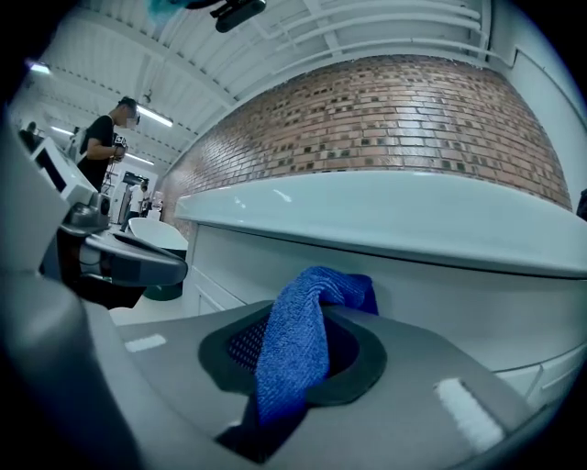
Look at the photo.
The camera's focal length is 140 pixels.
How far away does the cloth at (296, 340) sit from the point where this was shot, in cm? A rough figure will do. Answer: approx. 6 centimetres
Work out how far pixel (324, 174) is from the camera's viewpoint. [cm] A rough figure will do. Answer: approx. 9 centimetres
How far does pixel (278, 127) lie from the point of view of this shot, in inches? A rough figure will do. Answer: approx. 36 inches
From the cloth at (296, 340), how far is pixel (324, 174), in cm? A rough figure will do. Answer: approx. 10 centimetres
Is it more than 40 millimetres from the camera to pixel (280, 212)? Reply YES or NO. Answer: YES
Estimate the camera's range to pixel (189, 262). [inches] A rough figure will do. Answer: approx. 11 inches
